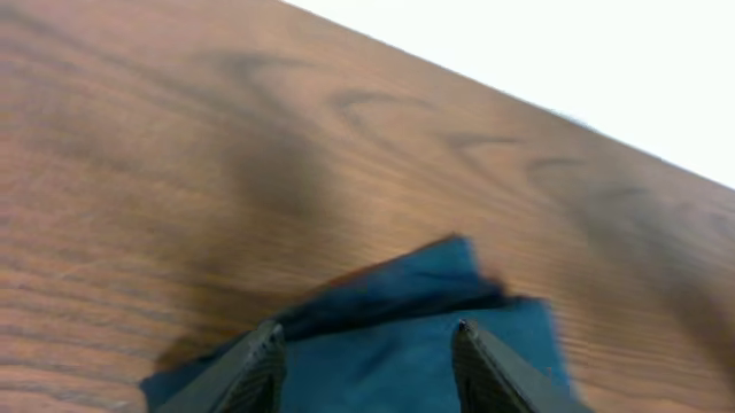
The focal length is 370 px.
Query: Is pixel (365, 21) less than 20 centimetres away from where the picture was taken?
Result: no
Query: Pixel (489, 24) is how far from the camera (cm)? No need to be exact.
Result: 35
Query: Would you say pixel (190, 321) or pixel (343, 303) is farther from the camera?
Result: pixel (343, 303)
Query: For pixel (93, 225) and pixel (238, 388), whose distance to the camera is larger?
Result: pixel (93, 225)
Query: what depth is pixel (75, 275) at
Report lengths in cm. No need to be exact.
Result: 20
